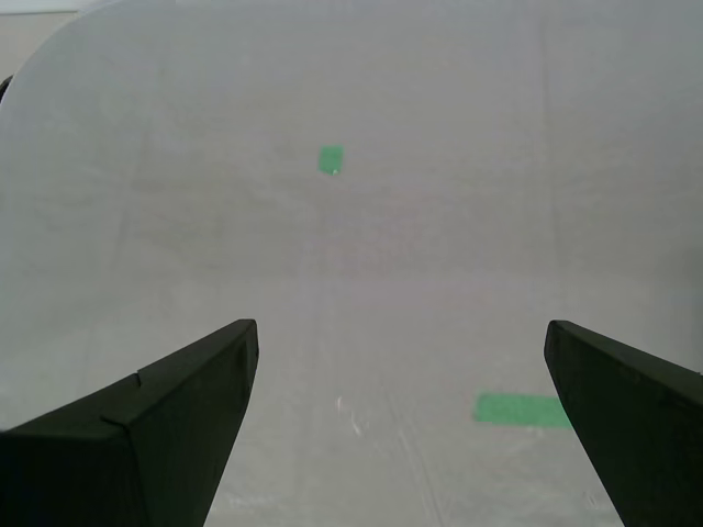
**Estimate the distance from the camera to the point at <466, 416>.
A) 0.276 m B) 0.188 m C) 0.128 m**
A

**What depth does the camera see the point at <297, 268> at?
A) 0.187 m B) 0.320 m**
B

**Which is further off, the point at <169, 417> or the point at <144, 132>?
A) the point at <169, 417> B) the point at <144, 132>**
B

**distance from camera to the point at <319, 120>?
A) 0.236 m B) 0.362 m**
B

